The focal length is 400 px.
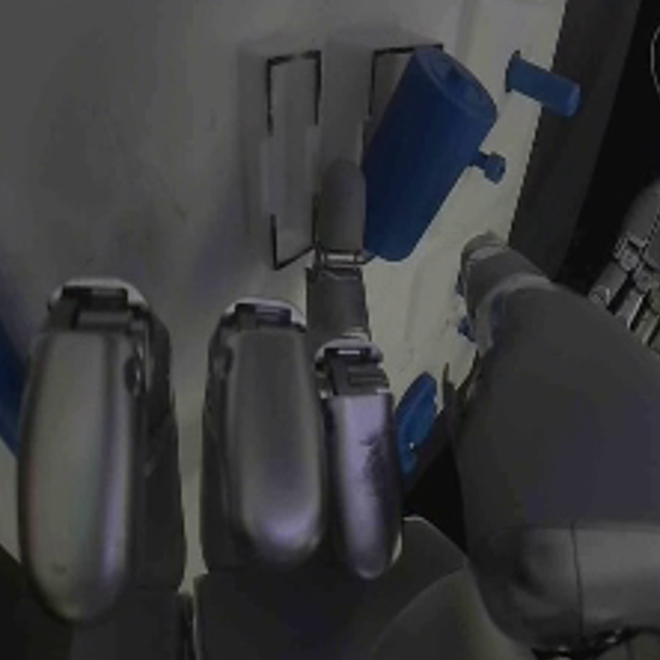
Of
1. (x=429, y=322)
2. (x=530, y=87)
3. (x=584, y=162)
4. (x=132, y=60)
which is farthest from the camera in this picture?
(x=584, y=162)

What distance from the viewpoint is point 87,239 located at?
8.8cm

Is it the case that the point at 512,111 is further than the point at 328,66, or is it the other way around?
the point at 512,111

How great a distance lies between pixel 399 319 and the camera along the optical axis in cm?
22.5

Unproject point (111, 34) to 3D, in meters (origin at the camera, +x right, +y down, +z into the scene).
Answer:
(-0.049, -0.049, 0.071)

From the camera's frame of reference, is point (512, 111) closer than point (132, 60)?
No

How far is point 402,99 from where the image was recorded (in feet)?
0.391

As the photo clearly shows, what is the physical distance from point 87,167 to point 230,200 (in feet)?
0.138

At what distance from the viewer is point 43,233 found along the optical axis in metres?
0.079

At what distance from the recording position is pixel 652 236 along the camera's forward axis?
0.254 meters

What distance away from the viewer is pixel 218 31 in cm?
8.7

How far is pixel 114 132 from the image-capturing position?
8.2cm

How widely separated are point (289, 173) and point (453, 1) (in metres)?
0.094

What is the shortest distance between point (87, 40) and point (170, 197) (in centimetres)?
3.9

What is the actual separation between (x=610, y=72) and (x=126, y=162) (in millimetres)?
540

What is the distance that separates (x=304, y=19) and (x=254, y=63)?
0.062 feet

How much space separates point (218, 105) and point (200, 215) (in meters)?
0.025

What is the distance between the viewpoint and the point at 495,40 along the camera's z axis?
0.168 meters

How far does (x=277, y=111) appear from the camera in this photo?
4.34 inches

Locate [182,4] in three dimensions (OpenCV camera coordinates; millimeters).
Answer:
(-36, -59, 78)

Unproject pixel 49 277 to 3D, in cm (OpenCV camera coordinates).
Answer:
(-6.8, -0.9, 8.4)

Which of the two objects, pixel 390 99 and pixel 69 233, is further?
pixel 390 99

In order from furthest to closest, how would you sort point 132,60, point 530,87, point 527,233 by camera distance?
point 527,233 > point 530,87 > point 132,60
